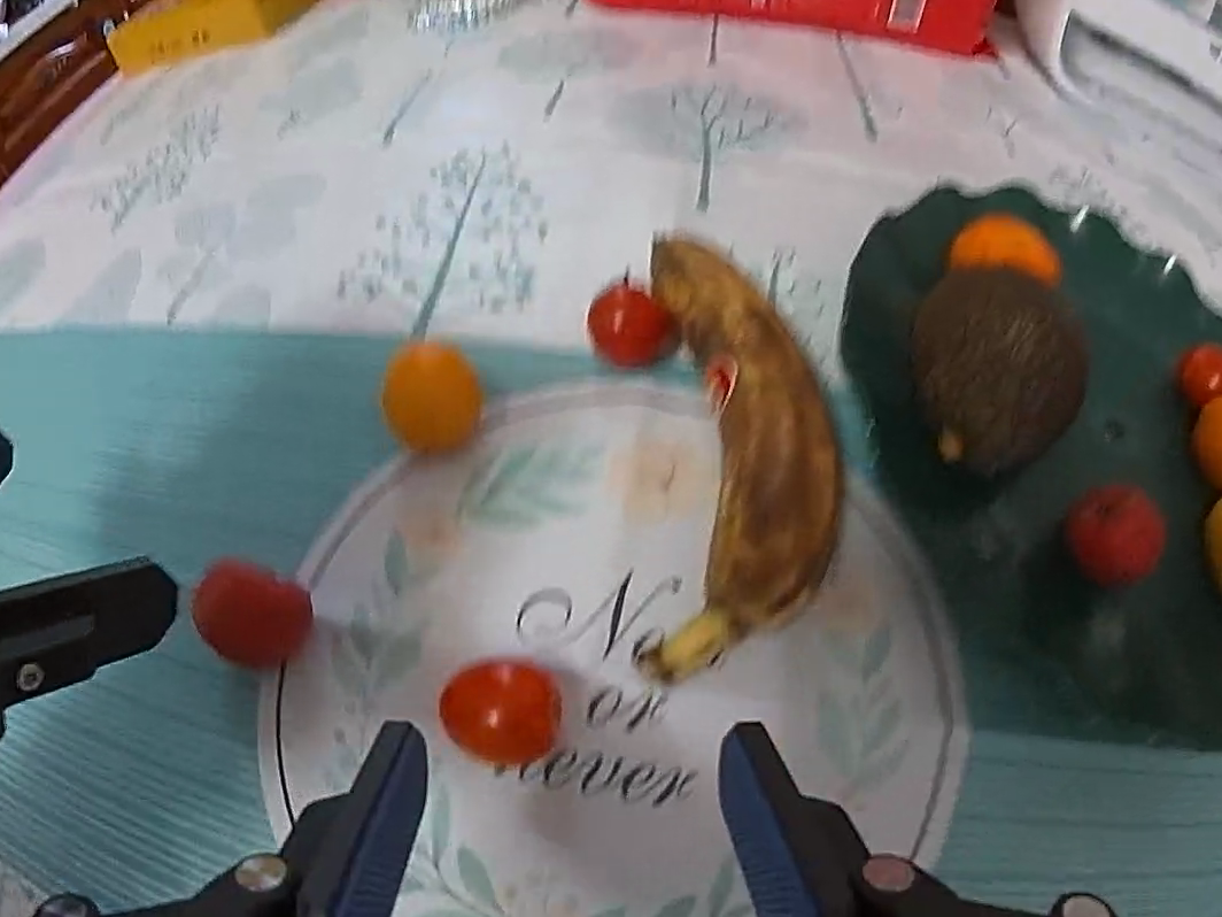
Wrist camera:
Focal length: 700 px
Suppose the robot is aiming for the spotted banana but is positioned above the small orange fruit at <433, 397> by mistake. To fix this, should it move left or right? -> right
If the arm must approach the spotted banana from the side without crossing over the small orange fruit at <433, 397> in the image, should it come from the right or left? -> right
